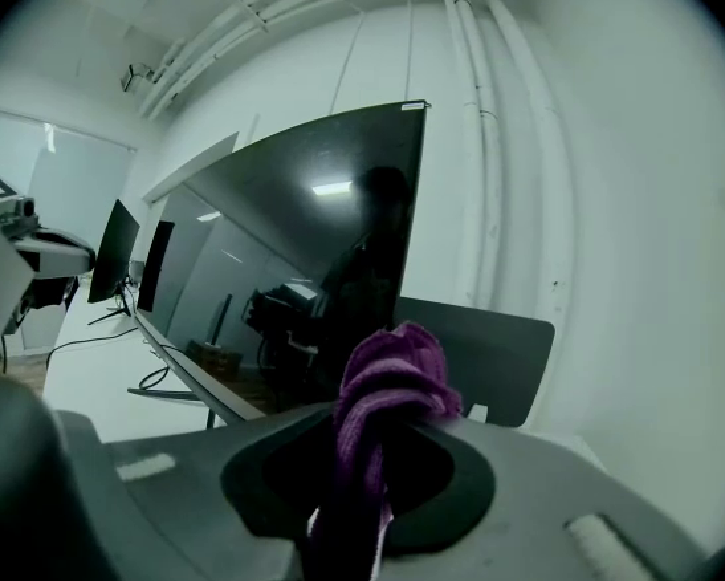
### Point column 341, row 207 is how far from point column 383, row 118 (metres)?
0.112m

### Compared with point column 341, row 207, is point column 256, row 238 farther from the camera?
Yes

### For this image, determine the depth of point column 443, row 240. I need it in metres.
0.526m

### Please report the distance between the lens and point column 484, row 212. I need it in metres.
0.425m

